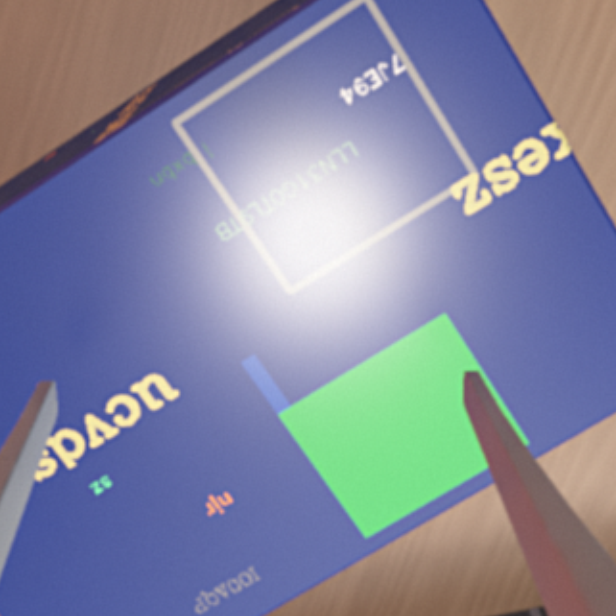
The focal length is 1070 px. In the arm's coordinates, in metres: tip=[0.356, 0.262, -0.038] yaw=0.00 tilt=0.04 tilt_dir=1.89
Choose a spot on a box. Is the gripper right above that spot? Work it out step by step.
Box: at (252, 317)
Going straight down, the gripper lands at: (260, 359)
Offset right in the image ≈ -0.001 m
Offset up in the image ≈ 0.007 m
Image right, in the arm's axes = (cos(yaw), sin(yaw)) = (cos(0.00), sin(0.00)) = (1.000, 0.000)
Image up, in the arm's axes = (-sin(yaw), cos(yaw)) = (0.000, 1.000)
Move = offset right · image right + offset up · image up = -0.001 · (1.000, 0.000) + 0.007 · (0.000, 1.000) = (-0.001, 0.007) m
Target = tip + move = (0.356, 0.262) + (-0.001, 0.007) = (0.355, 0.269) m
Length of the move = √((-0.001)² + 0.007²) = 0.007 m
Lined up (within 0.02 m)? 0.007 < 0.02, so yes
